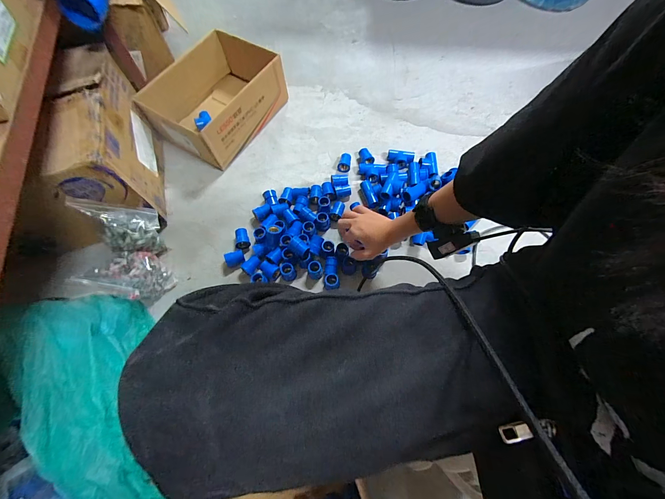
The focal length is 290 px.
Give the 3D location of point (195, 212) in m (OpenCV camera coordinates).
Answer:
(-0.317, -0.085, 0.669)

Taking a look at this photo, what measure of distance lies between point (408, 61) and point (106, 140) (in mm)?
842

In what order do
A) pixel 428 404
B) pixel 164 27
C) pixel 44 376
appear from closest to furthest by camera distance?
pixel 428 404 < pixel 44 376 < pixel 164 27

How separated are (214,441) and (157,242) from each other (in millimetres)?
589

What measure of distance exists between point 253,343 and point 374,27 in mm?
1138

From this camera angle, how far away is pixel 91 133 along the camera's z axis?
1.533 feet

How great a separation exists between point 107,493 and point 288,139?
742 millimetres

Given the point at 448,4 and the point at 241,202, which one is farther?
the point at 448,4

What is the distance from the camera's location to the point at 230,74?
81.2 cm

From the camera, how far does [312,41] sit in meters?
0.94

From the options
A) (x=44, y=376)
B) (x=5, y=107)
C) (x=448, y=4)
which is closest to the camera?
(x=5, y=107)

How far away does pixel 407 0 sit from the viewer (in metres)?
1.01

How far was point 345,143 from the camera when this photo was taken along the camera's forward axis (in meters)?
0.76

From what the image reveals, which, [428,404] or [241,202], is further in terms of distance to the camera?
[241,202]

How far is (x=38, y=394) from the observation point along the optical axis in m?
0.40

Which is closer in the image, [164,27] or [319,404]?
[319,404]

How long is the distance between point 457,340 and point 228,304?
0.15 m

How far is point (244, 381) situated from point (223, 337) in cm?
2.5

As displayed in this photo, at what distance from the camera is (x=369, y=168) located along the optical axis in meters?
0.70

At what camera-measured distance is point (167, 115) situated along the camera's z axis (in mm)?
739

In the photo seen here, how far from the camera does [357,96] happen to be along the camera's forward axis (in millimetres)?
837

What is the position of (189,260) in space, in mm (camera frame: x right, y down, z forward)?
(-309, 24, 623)

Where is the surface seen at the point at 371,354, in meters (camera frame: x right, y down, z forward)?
(0.022, 0.061, 0.167)
